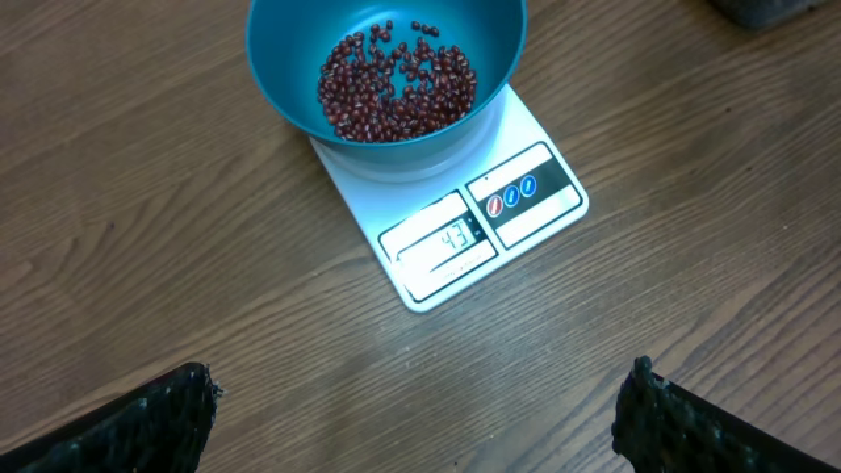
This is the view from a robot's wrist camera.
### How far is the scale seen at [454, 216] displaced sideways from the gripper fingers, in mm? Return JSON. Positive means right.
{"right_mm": 23}

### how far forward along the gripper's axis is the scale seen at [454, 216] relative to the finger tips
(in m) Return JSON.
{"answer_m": 0.211}

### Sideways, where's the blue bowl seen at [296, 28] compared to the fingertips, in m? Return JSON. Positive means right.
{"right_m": -0.086}

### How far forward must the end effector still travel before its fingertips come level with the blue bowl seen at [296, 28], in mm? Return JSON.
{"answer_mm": 254}

